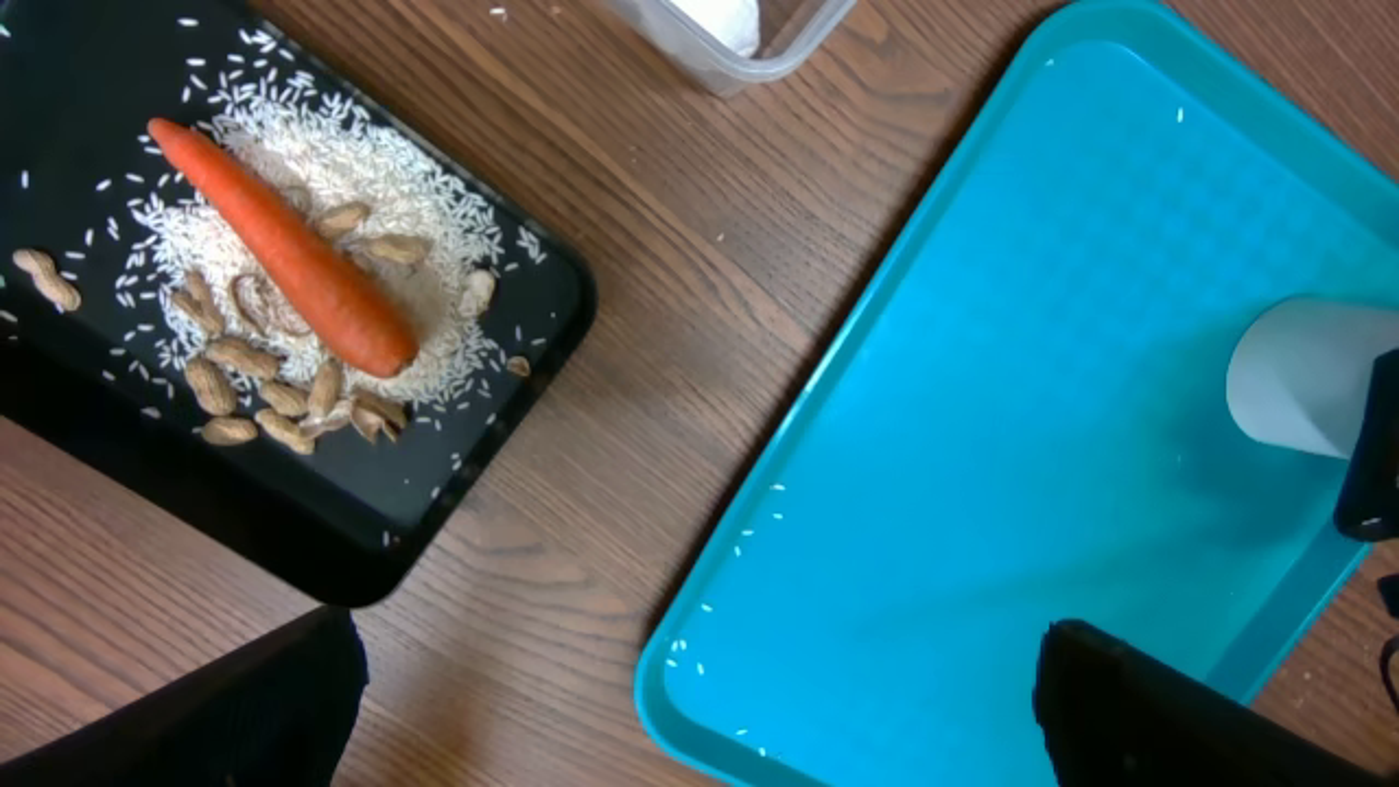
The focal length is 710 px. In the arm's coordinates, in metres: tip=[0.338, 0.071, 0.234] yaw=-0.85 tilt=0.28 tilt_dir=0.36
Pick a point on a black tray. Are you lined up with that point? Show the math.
Black tray: pixel (333, 517)
Going straight down, the gripper lands at: (649, 366)
Offset right in the picture ≈ -0.148 m
Offset up in the picture ≈ -0.070 m
Picture right, in the arm's axes = (cos(yaw), sin(yaw)) = (cos(-0.85), sin(-0.85)) = (0.660, -0.751)
Picture up, in the arm's axes = (-sin(yaw), cos(yaw)) = (0.751, 0.660)
Move = offset right × picture right + offset up × picture up = -0.148 × (0.660, -0.751) + (-0.070) × (0.751, 0.660) = (-0.150, 0.065) m
New position = tip + move = (0.338, 0.071) + (-0.150, 0.065) = (0.188, 0.136) m
Length of the move = √((-0.150)² + 0.065²) = 0.163 m
Lined up (within 0.02 m)? 0.163 ≥ 0.02, so no
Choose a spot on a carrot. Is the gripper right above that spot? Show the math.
Carrot: pixel (328, 287)
Going straight down, the gripper lands at: (649, 366)
Offset right in the picture ≈ -0.126 m
Offset up in the picture ≈ 0.038 m
Picture right, in the arm's axes = (cos(yaw), sin(yaw)) = (cos(-0.85), sin(-0.85)) = (0.660, -0.751)
Picture up, in the arm's axes = (-sin(yaw), cos(yaw)) = (0.751, 0.660)
Move = offset right × picture right + offset up × picture up = -0.126 × (0.660, -0.751) + 0.038 × (0.751, 0.660) = (-0.055, 0.120) m
New position = tip + move = (0.338, 0.071) + (-0.055, 0.120) = (0.283, 0.191) m
Length of the move = √((-0.055)² + 0.120²) = 0.132 m
Lined up (within 0.02 m)? 0.132 ≥ 0.02, so no
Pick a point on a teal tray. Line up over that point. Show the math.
Teal tray: pixel (1013, 482)
Going straight down, the gripper lands at: (649, 366)
Offset right in the picture ≈ 0.180 m
Offset up in the picture ≈ -0.058 m
Picture right, in the arm's axes = (cos(yaw), sin(yaw)) = (cos(-0.85), sin(-0.85)) = (0.660, -0.751)
Picture up, in the arm's axes = (-sin(yaw), cos(yaw)) = (0.751, 0.660)
Move = offset right × picture right + offset up × picture up = 0.180 × (0.660, -0.751) + (-0.058) × (0.751, 0.660) = (0.075, -0.173) m
New position = tip + move = (0.338, 0.071) + (0.075, -0.173) = (0.413, -0.102) m
Length of the move = √(0.075² + (-0.173)²) = 0.189 m
Already lined up (within 0.02 m)? 0.189 ≥ 0.02, so no
